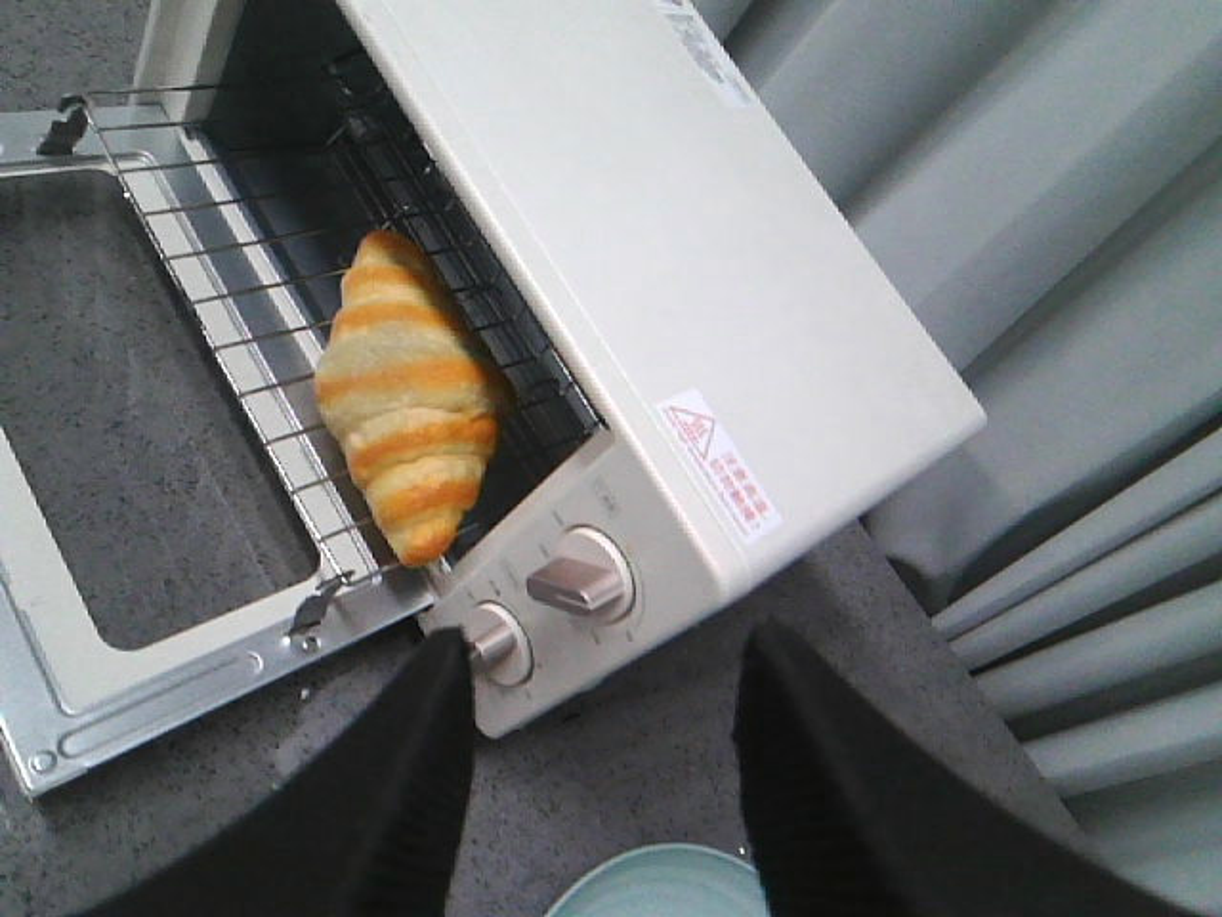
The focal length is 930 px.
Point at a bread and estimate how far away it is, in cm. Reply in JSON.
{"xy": [409, 392], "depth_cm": 36.9}
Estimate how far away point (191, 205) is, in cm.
44.8
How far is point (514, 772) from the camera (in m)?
0.447
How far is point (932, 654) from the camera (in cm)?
66.1
